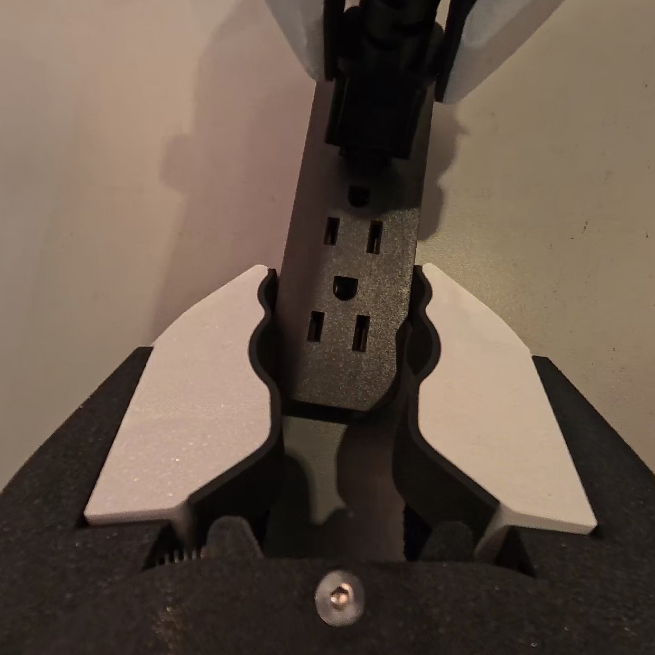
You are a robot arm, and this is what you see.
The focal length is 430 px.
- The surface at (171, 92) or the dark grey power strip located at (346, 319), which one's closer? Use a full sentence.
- Of the dark grey power strip located at (346, 319) and the surface at (171, 92), nearest the camera position is the dark grey power strip located at (346, 319).
